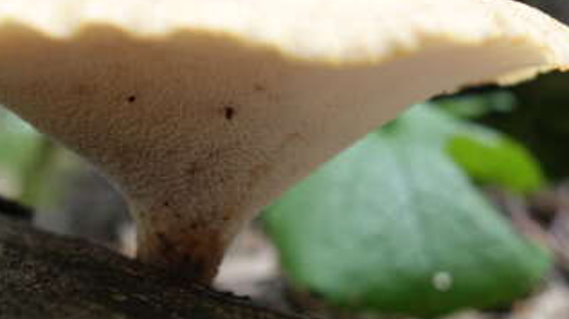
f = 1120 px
**Question:** width of the green leaf near (402, 229)?
**Answer:** 4.5 cm

**Question:** Which is the more faraway one, the mushroom near (188, 69) or the green leaf near (402, 229)?
**Answer:** the green leaf

**Question:** Along the viewing direction, how far away is the mushroom stem?
**Answer:** 13.0 cm

**Question:** What is the Euclidean distance between the mushroom near (188, 69) and the mushroom stem near (180, 247)?
**Answer:** 3.1 cm

